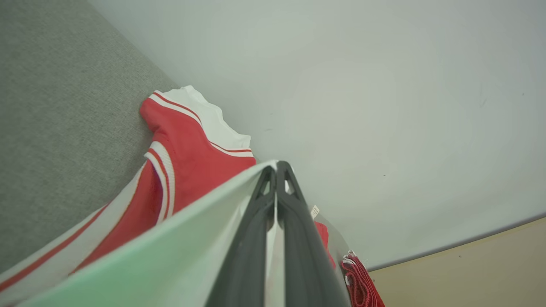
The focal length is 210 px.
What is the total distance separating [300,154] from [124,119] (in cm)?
44.9

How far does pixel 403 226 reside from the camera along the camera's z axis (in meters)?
0.903

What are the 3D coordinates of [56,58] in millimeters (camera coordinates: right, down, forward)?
(-178, -85, 156)

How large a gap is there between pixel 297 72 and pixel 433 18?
0.285 metres

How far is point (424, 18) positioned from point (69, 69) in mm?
560

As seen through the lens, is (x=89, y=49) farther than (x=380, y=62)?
No

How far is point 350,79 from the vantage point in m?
0.458

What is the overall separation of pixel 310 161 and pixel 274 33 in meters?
0.345

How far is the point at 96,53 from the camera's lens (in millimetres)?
198

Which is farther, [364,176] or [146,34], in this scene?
[364,176]

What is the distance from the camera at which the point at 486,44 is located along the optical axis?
0.421 m

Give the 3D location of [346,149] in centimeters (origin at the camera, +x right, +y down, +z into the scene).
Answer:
(20.8, -3.6, 59.0)

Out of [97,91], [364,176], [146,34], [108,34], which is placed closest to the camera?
[97,91]

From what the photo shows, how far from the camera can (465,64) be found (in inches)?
17.72

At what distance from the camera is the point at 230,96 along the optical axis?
17.96 inches

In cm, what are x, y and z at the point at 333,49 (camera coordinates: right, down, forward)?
(12.1, -23.1, 41.5)

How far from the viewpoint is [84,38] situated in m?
0.194

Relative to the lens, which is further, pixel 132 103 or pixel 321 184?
pixel 321 184

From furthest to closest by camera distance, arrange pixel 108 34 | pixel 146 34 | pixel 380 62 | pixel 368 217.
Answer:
pixel 368 217 → pixel 380 62 → pixel 146 34 → pixel 108 34

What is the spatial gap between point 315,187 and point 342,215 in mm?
221

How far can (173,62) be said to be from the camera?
40.0cm

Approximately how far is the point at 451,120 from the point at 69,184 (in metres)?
0.759

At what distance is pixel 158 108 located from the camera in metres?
0.233
